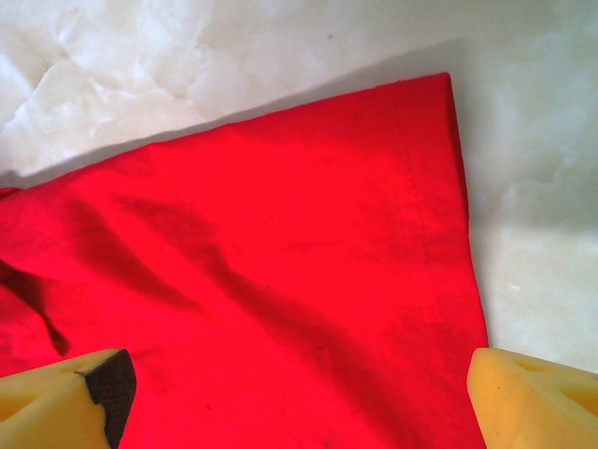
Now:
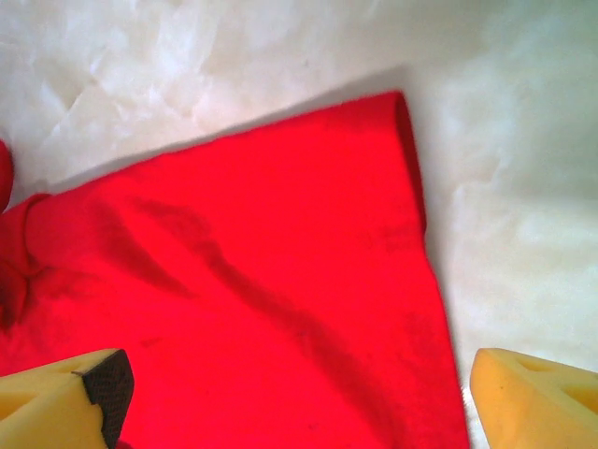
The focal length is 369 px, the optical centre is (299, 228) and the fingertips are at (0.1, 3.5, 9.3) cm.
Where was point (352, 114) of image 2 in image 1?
[388, 99]
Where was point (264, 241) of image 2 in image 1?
[276, 246]
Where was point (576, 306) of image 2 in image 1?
out of view
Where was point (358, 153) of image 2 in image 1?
[394, 146]
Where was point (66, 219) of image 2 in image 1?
[39, 218]
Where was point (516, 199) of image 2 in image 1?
[580, 203]
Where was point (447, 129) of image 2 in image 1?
[501, 120]
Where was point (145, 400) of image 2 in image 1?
[139, 414]
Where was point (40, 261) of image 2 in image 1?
[10, 266]
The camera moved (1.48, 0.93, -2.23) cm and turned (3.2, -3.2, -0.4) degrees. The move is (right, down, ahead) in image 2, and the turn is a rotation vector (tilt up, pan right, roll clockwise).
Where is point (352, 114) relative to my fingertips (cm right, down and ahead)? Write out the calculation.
In image 1: (388, 99)
Lens distortion: small
Corrected for the turn = (388, 99) rotated by (-3.2, 3.2, 0.4) degrees = (409, 121)
Shift in x = 409 - 352 = 57 px
Pixels from centre = 409 - 299 = 110 px
Depth = (focal length · move right - pixels from centre · move ahead) / shift = (369 · 1.48 - 110 · (-2.23)) / 57 = (546.12 - (-245.3)) / 57 = 791.42 / 57 = 13.9 cm
Right of the camera = (x - centre x) · depth / focal length = (352 - 299) · 13.9 / 369 = 2.0 cm
Down from the camera = (y - centre y) · depth / focal length = (114 - 228) · 13.9 / 369 = -4.3 cm
From the fingertips = (right, down, depth) - fingertips = (2.0, -4.3, 13.9) - (0.1, 3.5, 9.3) = (1.9, -7.8, 4.6) cm
Would the fingertips close on that exact spot? no
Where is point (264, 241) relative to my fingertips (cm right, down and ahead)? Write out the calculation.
In image 1: (276, 246)
Lens distortion: small
Corrected for the turn = (276, 246) rotated by (-3.2, 3.2, 0.4) degrees = (296, 267)
Shift in x = 296 - 264 = 32 px
Pixels from centre = 296 - 299 = -3 px
Depth = (focal length · move right - pixels from centre · move ahead) / shift = (369 · 1.48 - (-3) · (-2.23)) / 32 = (546.12 - 6.69) / 32 = 539.43 / 32 = 16.9 cm
Right of the camera = (x - centre x) · depth / focal length = (264 - 299) · 16.9 / 369 = -1.6 cm
Down from the camera = (y - centre y) · depth / focal length = (241 - 228) · 16.9 / 369 = 0.6 cm
From the fingertips = (right, down, depth) - fingertips = (-1.6, 0.6, 16.9) - (0.1, 3.5, 9.3) = (-1.7, -2.9, 7.6) cm
Would the fingertips close on that exact spot? no
